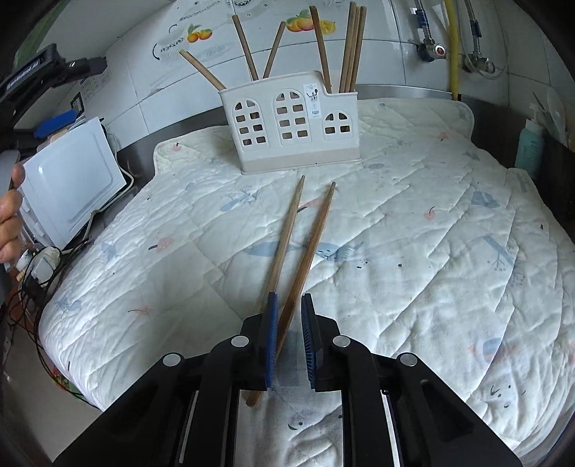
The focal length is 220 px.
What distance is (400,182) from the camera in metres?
0.241

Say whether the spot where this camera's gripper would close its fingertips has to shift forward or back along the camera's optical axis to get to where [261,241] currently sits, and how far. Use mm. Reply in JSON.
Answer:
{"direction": "forward", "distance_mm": 76}

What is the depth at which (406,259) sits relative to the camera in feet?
0.506

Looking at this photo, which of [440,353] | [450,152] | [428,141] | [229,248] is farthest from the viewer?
[428,141]

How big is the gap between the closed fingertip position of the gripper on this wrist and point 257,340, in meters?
0.051

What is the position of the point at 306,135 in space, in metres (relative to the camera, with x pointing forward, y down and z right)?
(0.287, -0.155, 0.028)

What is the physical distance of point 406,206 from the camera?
203 mm

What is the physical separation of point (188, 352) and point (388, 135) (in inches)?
18.75

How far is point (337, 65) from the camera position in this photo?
33.7 centimetres

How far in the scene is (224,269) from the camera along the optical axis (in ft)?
0.610

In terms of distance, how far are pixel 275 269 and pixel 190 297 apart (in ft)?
0.247

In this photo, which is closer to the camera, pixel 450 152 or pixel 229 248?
pixel 229 248

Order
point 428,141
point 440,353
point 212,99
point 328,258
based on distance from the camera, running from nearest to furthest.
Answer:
point 440,353 < point 328,258 < point 428,141 < point 212,99

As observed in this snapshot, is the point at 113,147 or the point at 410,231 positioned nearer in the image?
the point at 410,231

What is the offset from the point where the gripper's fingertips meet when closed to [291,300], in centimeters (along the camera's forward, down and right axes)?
(1.8, 0.2, 0.2)

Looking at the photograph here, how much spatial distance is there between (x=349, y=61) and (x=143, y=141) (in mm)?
577

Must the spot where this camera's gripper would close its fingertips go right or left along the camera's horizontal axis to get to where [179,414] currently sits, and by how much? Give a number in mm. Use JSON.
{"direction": "left", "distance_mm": 35}

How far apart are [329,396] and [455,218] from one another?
0.198m

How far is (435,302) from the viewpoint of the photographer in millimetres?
121

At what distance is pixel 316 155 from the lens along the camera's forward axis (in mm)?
307

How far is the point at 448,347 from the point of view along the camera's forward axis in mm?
96

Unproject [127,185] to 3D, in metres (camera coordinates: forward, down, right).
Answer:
(0.527, -0.177, -0.481)

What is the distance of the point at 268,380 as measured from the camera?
67mm

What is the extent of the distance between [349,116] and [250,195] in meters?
0.179

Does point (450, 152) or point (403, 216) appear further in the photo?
point (450, 152)

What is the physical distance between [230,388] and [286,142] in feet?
1.014

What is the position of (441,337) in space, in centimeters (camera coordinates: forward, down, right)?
(10.2, 5.7, 9.5)
